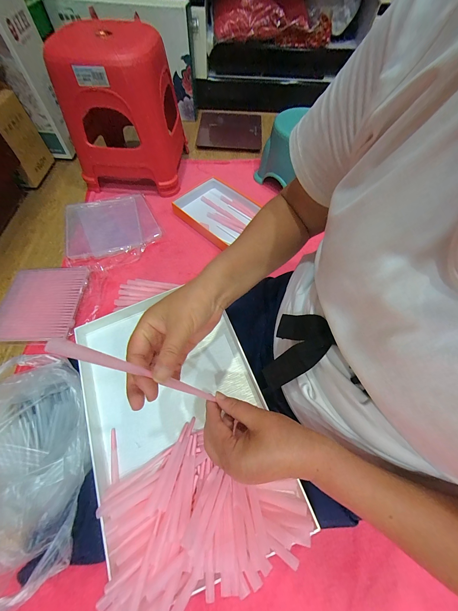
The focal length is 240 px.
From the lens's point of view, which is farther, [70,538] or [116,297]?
[116,297]

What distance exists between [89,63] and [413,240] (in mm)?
792

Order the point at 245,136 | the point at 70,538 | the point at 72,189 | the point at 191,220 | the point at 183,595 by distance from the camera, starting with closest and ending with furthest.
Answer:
the point at 183,595, the point at 70,538, the point at 191,220, the point at 72,189, the point at 245,136

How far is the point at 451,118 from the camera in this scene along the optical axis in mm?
148

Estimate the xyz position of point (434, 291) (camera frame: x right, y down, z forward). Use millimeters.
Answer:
(135, -9, 158)

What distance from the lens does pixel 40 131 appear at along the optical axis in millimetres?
789

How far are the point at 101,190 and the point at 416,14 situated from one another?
2.855ft

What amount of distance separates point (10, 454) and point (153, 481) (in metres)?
0.248

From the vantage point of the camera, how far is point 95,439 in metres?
0.363

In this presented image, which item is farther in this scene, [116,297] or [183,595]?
[116,297]

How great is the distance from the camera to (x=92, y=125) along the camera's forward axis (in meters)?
0.829

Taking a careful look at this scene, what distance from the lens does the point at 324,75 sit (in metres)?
1.044

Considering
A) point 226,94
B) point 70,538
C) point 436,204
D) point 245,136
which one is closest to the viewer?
point 436,204

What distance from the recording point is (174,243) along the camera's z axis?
2.387 feet

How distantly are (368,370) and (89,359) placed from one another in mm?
222

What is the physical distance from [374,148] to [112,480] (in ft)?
1.598

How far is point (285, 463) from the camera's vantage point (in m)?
0.231

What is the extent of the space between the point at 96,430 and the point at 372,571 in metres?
0.513

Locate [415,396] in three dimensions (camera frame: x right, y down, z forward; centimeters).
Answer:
(12.8, 6.2, 16.5)

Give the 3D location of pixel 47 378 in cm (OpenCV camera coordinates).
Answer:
(-29.0, 11.6, 38.3)

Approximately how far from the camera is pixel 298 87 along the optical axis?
1046 millimetres

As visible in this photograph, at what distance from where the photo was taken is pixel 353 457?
0.234 m

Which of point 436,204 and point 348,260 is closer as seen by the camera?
point 436,204
